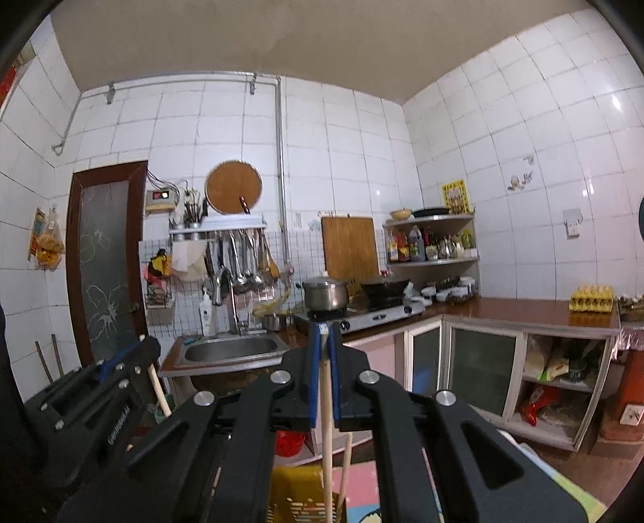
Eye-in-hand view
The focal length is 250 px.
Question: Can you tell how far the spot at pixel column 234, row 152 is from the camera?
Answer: 1.46 m

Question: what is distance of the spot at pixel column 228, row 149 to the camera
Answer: 1.45 m

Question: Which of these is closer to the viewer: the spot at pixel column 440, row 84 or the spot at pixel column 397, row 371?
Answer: the spot at pixel column 397, row 371

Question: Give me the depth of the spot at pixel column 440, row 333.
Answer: 1.36 m

